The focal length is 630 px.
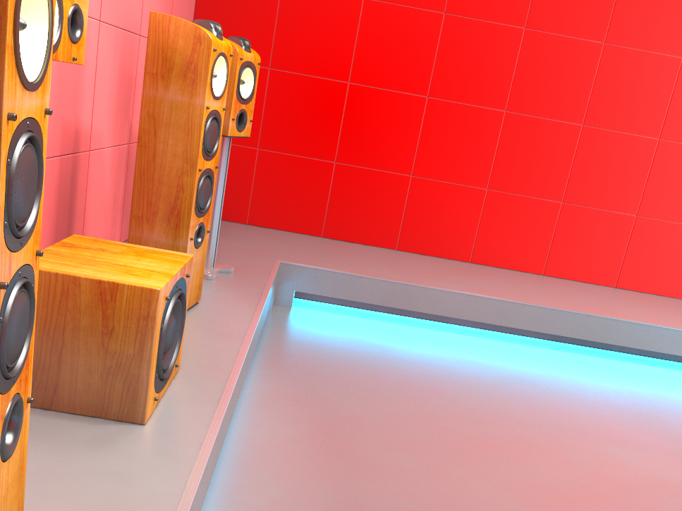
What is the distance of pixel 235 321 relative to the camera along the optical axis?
2355mm

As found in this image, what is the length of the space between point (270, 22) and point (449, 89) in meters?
1.17

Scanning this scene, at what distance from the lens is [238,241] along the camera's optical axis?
3615mm

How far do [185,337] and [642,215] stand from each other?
3232 millimetres

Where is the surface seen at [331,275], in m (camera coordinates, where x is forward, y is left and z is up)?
(3.36, 0.05, -0.11)

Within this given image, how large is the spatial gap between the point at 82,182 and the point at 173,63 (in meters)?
0.70

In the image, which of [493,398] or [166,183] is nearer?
[166,183]

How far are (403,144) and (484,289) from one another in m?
1.09

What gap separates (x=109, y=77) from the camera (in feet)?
8.52

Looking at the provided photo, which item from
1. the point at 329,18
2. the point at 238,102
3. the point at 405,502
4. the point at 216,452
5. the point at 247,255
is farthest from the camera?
the point at 329,18

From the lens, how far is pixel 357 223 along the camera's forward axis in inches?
162

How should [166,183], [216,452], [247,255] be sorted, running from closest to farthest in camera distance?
1. [216,452]
2. [166,183]
3. [247,255]

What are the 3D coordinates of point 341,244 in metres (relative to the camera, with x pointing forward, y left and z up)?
(4.02, 0.00, 0.07)

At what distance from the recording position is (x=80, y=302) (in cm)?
147

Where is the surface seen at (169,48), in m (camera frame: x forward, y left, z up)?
(2.10, 0.57, 0.69)

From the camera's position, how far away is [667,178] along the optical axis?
405 cm

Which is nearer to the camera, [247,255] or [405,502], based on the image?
[405,502]

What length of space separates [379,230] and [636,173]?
1691 mm

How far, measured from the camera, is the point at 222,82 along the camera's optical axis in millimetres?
2248

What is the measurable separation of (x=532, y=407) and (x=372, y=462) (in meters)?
0.98

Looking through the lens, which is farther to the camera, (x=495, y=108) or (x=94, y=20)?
(x=495, y=108)

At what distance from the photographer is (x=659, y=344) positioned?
3464 millimetres

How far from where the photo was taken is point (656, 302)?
13.2 ft
